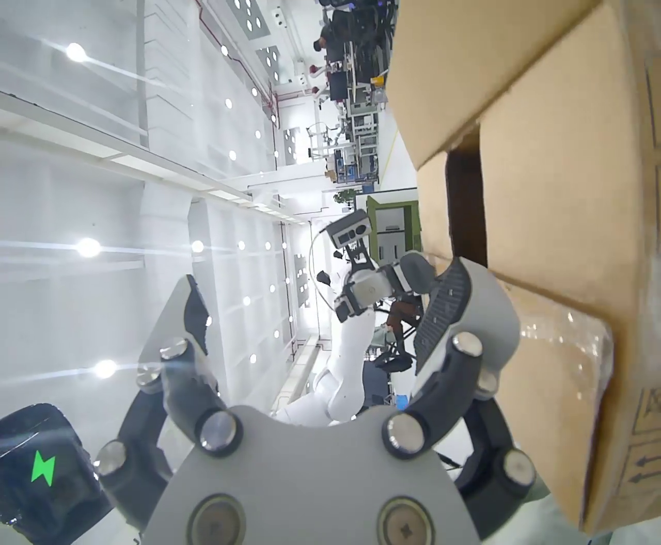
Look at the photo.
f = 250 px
Question: Check: point column 161, row 491 nearer than 20mm to camera?
A. No
B. Yes
Answer: A.

Question: Check: point column 210, row 86 nearer than 8000mm to camera?
A. No
B. Yes
Answer: B.

Question: Check: point column 188, row 304 nearer than 240mm to camera?
A. No
B. Yes
Answer: B.

Question: Check: point column 466, row 338 nearer than 100mm to camera?
A. Yes
B. No
Answer: A.

Question: Check: point column 412, row 28 nearer than 300mm to camera?
A. No
B. Yes
Answer: B.

Question: Check: point column 221, row 170 nearer than 2000mm to camera?
A. No
B. Yes
Answer: A.

Question: How far away does point column 209, row 219 sit from the point where this was shot?
A. 4959mm
B. 8745mm
Answer: A.

